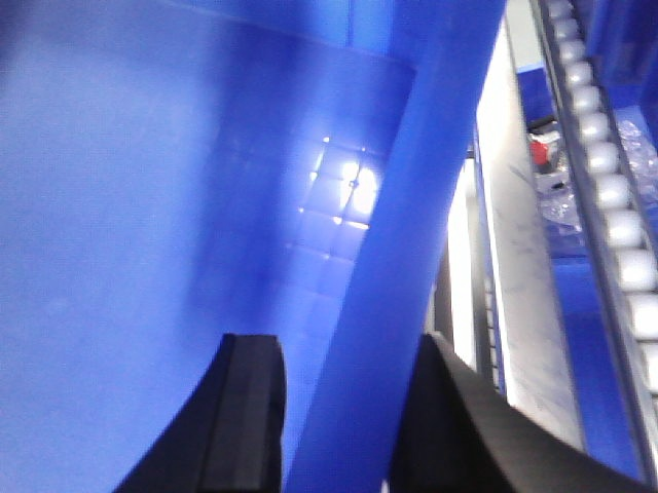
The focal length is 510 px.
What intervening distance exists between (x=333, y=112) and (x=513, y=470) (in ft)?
0.82

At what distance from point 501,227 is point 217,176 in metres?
0.19

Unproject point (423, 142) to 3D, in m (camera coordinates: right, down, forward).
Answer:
(0.025, -0.022, 0.130)

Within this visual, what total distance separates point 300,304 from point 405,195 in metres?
0.15

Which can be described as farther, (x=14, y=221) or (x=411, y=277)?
(x=14, y=221)

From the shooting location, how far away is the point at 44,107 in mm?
291

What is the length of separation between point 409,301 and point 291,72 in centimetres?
22.8

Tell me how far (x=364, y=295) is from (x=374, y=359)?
16 mm

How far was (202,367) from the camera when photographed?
0.25 m

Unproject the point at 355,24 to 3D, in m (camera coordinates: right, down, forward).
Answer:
(0.015, -0.114, 0.284)

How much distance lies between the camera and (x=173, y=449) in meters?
0.07

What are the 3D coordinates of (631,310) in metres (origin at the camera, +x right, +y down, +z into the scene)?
(0.194, 0.053, 0.326)

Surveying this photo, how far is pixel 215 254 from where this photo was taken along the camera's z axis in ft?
0.88

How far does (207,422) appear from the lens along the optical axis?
0.08m

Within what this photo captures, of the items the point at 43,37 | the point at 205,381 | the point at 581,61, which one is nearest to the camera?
the point at 205,381

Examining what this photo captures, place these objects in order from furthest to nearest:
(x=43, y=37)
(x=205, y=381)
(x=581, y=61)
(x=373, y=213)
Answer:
(x=581, y=61)
(x=43, y=37)
(x=373, y=213)
(x=205, y=381)

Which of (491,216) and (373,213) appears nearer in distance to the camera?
(373,213)

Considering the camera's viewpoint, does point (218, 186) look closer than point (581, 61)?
Yes

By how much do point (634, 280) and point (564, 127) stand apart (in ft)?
0.52

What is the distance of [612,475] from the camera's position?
6.3 centimetres

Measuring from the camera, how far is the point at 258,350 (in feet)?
0.33

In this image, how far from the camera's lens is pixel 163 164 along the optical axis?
277 mm

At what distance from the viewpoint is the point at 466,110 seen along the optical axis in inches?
5.30
